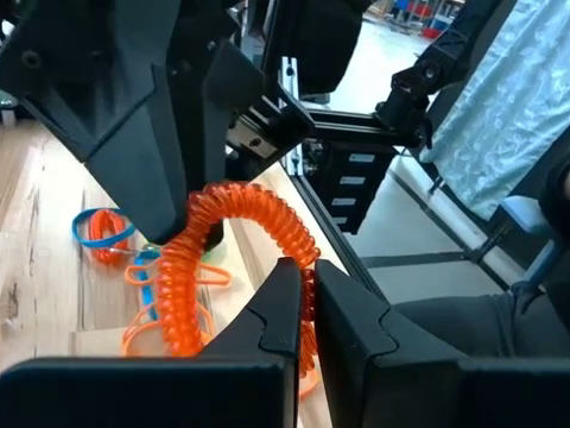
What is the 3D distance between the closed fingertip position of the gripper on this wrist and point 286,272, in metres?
0.016

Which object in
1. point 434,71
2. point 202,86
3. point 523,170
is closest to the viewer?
point 202,86

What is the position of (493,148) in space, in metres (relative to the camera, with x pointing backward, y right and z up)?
(-2.211, 1.174, 0.372)

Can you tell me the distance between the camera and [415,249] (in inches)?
78.45

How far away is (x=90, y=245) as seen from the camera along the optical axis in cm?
28.8

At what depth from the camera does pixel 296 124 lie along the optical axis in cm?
20.2

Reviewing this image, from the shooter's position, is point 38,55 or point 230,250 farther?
point 230,250

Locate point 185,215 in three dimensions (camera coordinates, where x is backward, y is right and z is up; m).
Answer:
(-0.099, -0.026, 0.000)

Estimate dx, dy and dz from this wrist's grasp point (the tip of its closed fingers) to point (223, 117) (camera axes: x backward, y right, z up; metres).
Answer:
(-0.025, -0.027, 0.054)

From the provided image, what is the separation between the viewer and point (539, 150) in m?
1.977

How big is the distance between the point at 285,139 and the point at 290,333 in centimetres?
15.1

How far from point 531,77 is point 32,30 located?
8.096 ft

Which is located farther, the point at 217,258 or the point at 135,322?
the point at 217,258

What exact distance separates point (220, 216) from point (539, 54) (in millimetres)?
2479

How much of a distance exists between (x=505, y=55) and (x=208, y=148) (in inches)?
102.22

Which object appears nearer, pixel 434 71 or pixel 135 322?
pixel 135 322

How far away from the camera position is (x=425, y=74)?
58.6 cm

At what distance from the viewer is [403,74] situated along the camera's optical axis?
603mm

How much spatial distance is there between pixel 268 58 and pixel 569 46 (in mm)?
2060

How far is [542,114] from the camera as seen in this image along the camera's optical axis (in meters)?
1.983

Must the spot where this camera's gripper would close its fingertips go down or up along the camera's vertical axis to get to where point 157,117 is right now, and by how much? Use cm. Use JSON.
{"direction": "up", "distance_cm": 4.6}

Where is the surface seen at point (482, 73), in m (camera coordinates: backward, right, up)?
(-2.338, 1.179, 0.841)

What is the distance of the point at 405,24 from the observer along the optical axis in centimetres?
465.9

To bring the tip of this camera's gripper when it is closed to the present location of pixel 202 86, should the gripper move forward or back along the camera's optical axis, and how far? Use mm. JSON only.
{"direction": "forward", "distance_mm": 20}

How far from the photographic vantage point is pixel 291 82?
49.3 cm

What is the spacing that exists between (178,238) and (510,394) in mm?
83

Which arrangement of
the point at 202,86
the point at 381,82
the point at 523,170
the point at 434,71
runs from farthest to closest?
the point at 381,82 > the point at 523,170 > the point at 434,71 > the point at 202,86
